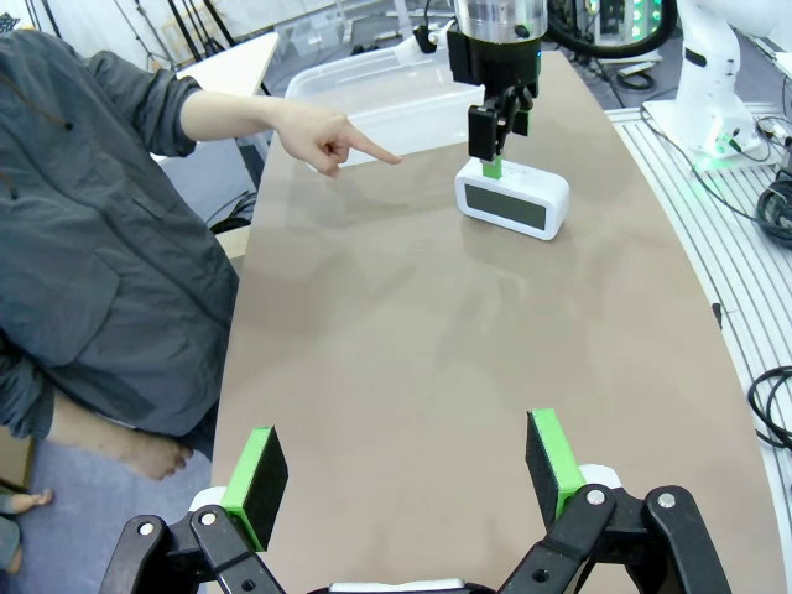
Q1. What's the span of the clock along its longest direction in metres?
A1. 0.139 m

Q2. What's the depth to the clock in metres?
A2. 0.501 m

